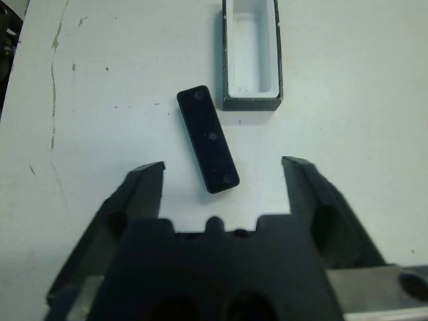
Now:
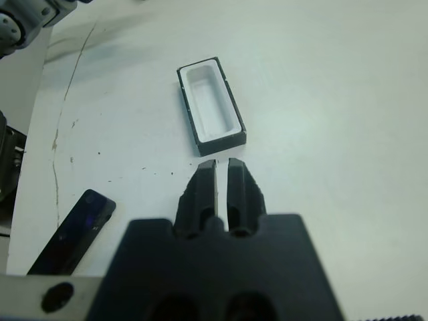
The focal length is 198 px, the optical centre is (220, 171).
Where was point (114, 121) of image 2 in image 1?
[130, 32]
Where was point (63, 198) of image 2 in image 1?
[61, 111]
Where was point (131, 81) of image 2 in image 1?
out of view
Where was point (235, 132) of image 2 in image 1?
[270, 95]
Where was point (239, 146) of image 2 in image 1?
[268, 111]
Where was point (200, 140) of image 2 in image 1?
[230, 94]
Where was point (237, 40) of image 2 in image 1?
out of view
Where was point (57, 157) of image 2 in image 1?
[56, 59]
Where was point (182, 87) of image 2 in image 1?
[224, 16]
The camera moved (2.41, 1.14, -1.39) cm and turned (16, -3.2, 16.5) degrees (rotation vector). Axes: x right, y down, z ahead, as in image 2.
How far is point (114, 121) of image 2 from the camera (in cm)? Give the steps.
In image 1: (130, 32)
Lens distortion: small
Without the rotation = (130, 32) rotated by (-16, 3.2, -16.5) degrees = (129, 128)
Parallax in x = 129 - 114 = 15 px
Pixels from centre = 129 - 220 = -91 px
Depth = (focal length × move right - pixels from centre × move ahead) / parallax = (198 × 2.41 - (-91) × (-1.39)) / 15 = (477.18 - 126.49) / 15 = 350.69 / 15 = 23.4 cm
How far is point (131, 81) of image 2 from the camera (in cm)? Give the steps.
In image 1: out of view, so can't triangulate
Depth ≈ 26.4 cm
